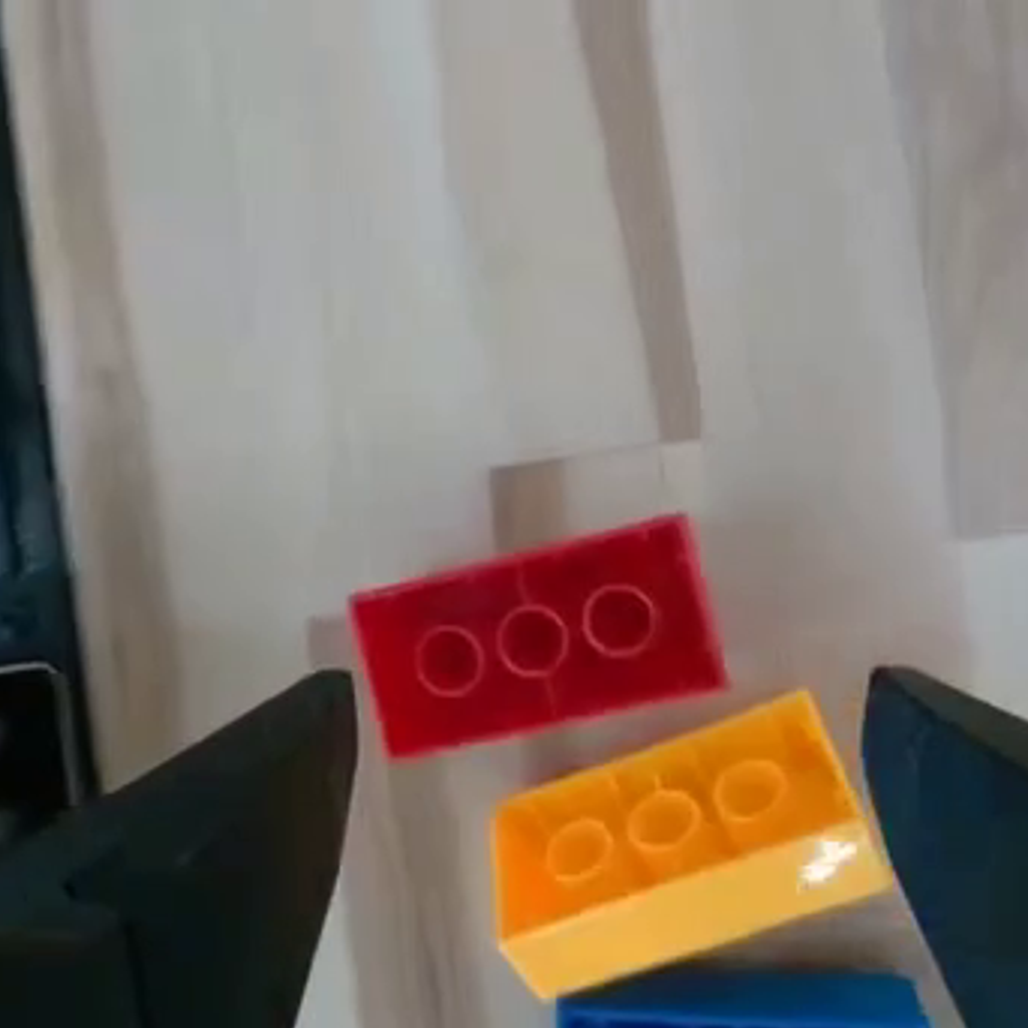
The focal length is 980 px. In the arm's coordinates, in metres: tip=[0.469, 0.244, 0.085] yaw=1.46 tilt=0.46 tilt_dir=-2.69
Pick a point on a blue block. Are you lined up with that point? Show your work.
Blue block: pixel (683, 1023)
Where the gripper would land: (677, 663)
Error right in the image ~ 0.001 m
Error up in the image ~ -0.063 m
Image right, in the arm's axes = (cos(yaw), sin(yaw)) = (cos(1.46), sin(1.46)) = (0.111, 0.994)
Image up, in the arm's axes = (-sin(yaw), cos(yaw)) = (-0.994, 0.111)
Move = error right * image right + error up * image up = 0.001 * (0.111, 0.994) + (-0.063) * (-0.994, 0.111) = (0.063, -0.006) m
Goal = tip + move = (0.469, 0.244) + (0.063, -0.006) = (0.532, 0.238) m
Distance to move = sqrt(0.063**2 + (-0.006)**2) = 0.063 m
Lined up (within 0.02 m)? 0.063 >= 0.02, so no
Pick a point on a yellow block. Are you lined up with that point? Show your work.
Yellow block: pixel (692, 843)
Where the gripper would land: (677, 663)
Error right in the image ~ 0.002 m
Error up in the image ~ -0.031 m
Image right, in the arm's axes = (cos(yaw), sin(yaw)) = (cos(1.46), sin(1.46)) = (0.111, 0.994)
Image up, in the arm's axes = (-sin(yaw), cos(yaw)) = (-0.994, 0.111)
Move = error right * image right + error up * image up = 0.002 * (0.111, 0.994) + (-0.031) * (-0.994, 0.111) = (0.031, -0.001) m
Goal = tip + move = (0.469, 0.244) + (0.031, -0.001) = (0.500, 0.243) m
Distance to move = sqrt(0.031**2 + (-0.001)**2) = 0.031 m
Lined up (within 0.02 m)? 0.031 >= 0.02, so no
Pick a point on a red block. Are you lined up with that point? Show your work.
Red block: pixel (545, 635)
Where the gripper would land: (677, 663)
Error right in the image ~ -0.024 m
Error up in the image ~ 0.004 m
Image right, in the arm's axes = (cos(yaw), sin(yaw)) = (cos(1.46), sin(1.46)) = (0.111, 0.994)
Image up, in the arm's axes = (-sin(yaw), cos(yaw)) = (-0.994, 0.111)
Move = error right * image right + error up * image up = -0.024 * (0.111, 0.994) + 0.004 * (-0.994, 0.111) = (-0.007, -0.023) m
Goal = tip + move = (0.469, 0.244) + (-0.007, -0.023) = (0.462, 0.221) m
Distance to move = sqrt((-0.007)**2 + (-0.023)**2) = 0.024 m
Lined up (within 0.02 m)? 0.024 >= 0.02, so no
